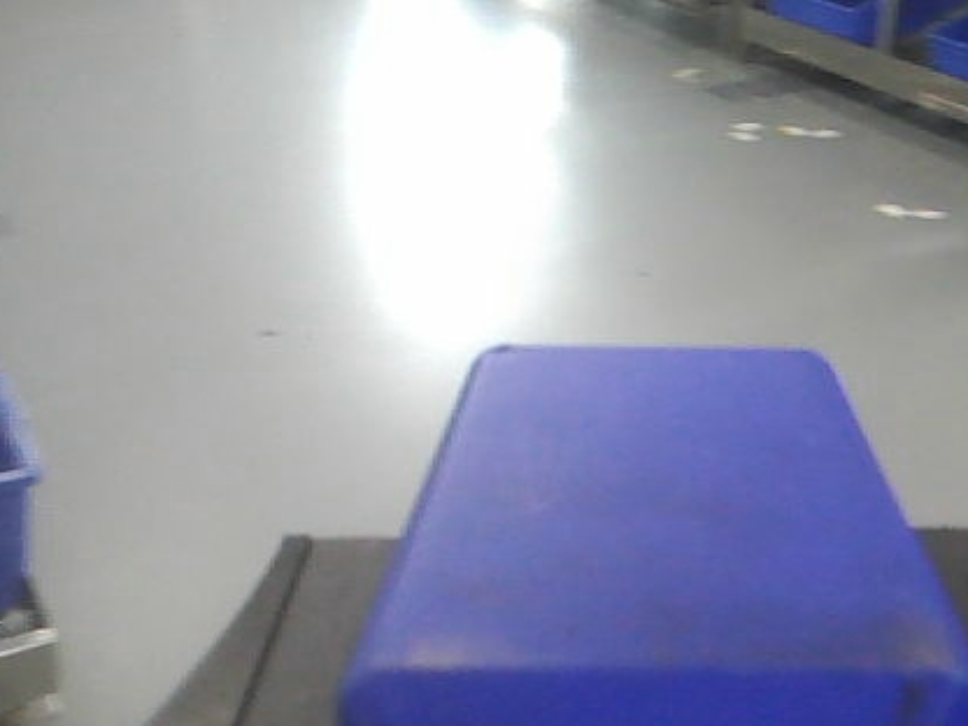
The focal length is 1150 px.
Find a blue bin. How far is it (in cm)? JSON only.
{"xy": [666, 659], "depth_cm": 7.3}
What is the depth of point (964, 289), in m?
2.295
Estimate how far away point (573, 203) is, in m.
2.663
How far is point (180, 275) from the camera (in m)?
2.290
